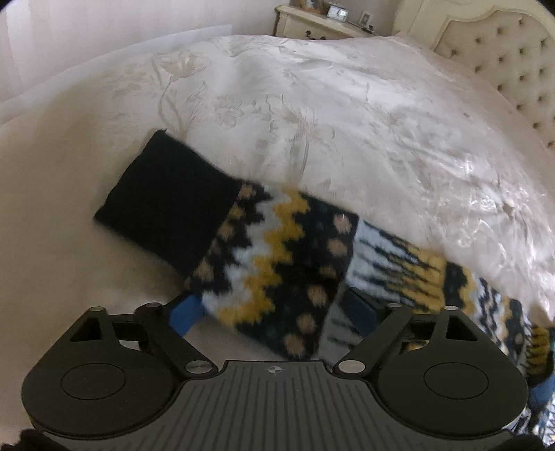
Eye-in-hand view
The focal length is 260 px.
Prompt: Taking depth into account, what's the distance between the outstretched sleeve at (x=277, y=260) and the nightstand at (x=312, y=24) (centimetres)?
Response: 135 cm.

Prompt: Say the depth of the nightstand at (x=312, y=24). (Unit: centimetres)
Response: 97 cm.

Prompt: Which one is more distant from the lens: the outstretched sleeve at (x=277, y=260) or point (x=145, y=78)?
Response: Point (x=145, y=78).

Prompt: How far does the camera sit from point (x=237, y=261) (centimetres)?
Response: 13 cm.

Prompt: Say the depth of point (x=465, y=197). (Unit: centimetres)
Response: 26 cm.

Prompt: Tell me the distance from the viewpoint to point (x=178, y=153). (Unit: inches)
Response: 6 in.

